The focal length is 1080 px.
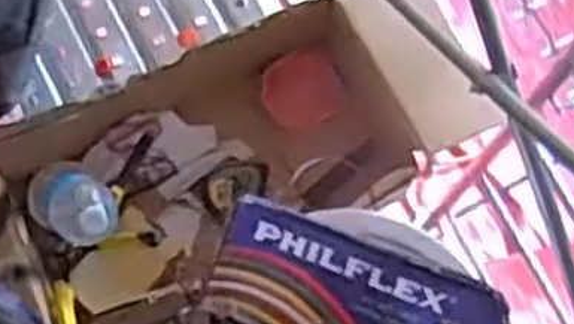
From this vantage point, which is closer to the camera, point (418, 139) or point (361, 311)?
point (361, 311)

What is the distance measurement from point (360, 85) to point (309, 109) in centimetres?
8.4

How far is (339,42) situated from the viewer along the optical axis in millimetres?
1450

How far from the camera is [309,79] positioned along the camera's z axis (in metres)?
1.497

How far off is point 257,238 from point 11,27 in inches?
25.45

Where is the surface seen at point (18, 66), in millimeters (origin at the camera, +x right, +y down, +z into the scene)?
(-384, -136, 1512)

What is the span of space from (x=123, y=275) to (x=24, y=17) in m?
0.402

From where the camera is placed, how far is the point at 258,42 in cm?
144.3

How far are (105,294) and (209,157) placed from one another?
24.4 centimetres

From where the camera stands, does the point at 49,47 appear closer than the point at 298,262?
No

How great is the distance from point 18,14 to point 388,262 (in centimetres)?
72.7

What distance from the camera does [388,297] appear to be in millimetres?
1021

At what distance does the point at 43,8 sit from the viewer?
1.523 meters

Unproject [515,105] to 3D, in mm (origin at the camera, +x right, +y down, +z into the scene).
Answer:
(223, -56, 1077)

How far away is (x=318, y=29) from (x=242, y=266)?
52.0 centimetres

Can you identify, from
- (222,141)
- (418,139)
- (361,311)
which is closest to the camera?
(361,311)

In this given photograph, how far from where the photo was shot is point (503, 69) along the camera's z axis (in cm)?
111.4

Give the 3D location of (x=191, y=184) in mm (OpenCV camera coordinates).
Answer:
(-132, 31, 1488)

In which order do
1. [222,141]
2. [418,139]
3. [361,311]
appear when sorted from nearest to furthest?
[361,311], [418,139], [222,141]

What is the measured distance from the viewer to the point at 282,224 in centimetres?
102.6

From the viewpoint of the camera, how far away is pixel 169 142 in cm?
149.8

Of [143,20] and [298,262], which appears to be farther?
[143,20]

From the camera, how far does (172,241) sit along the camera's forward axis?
4.603 ft
